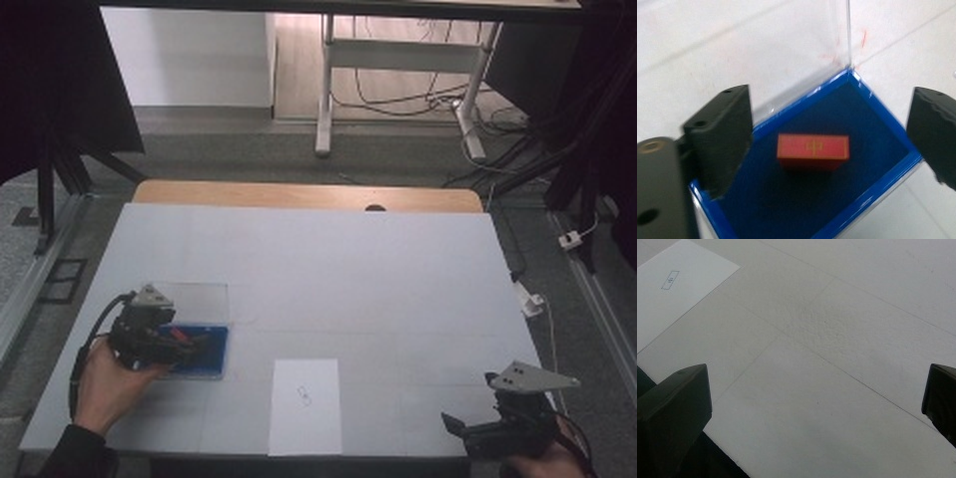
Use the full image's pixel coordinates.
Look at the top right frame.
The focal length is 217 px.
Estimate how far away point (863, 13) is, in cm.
20.4
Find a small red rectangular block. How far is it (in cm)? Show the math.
Position in the image: (813, 150)
Opposite edges: (777, 149), (848, 153)
Size in pixels = √((848 - 777)² + (153 - 149)²) = 71 px
Physical size ≈ 3.3 cm
Distance from the camera = focal length × physical size / size in pixels = 217 × 3.3 / 71 = 10.1 cm
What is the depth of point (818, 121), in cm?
14.8
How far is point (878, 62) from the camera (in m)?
0.186
